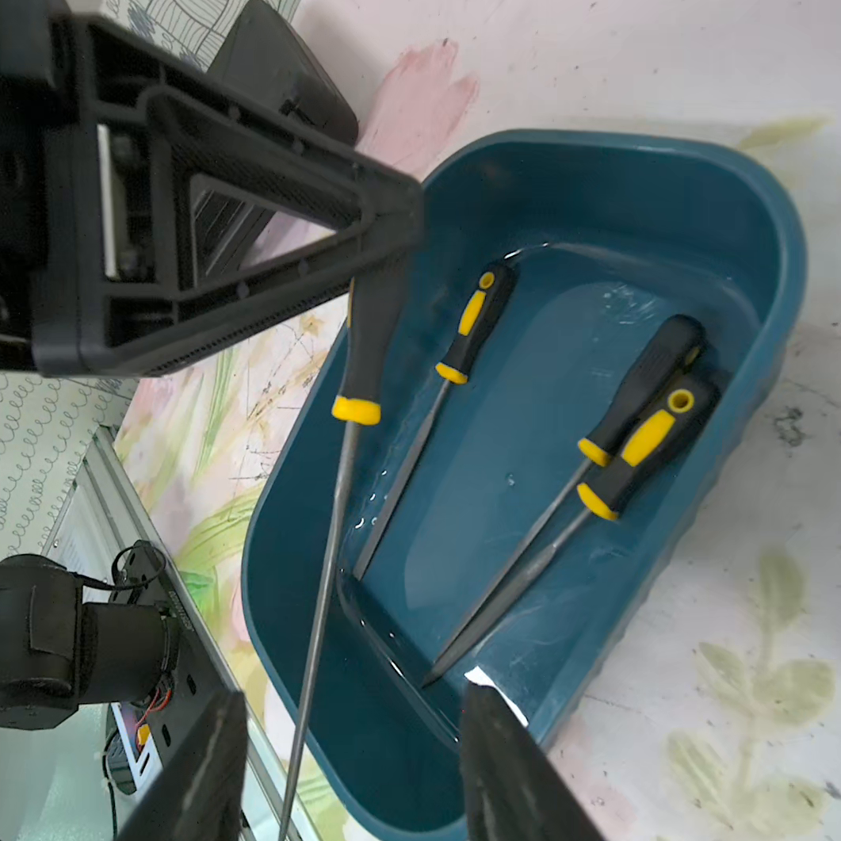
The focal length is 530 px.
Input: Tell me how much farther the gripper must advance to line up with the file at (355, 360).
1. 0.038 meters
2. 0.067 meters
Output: 2
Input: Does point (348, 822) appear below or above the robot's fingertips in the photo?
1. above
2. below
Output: 2
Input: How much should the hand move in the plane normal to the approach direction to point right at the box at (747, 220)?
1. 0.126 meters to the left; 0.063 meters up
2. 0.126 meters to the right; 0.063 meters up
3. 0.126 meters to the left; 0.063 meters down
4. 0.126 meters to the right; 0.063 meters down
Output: 2
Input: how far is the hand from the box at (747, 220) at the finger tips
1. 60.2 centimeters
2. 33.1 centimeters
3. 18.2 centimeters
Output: 3
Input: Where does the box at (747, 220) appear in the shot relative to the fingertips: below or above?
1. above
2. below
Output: 1
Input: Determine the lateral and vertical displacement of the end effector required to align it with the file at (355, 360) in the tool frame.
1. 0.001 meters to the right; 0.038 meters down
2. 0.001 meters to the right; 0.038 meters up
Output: 2
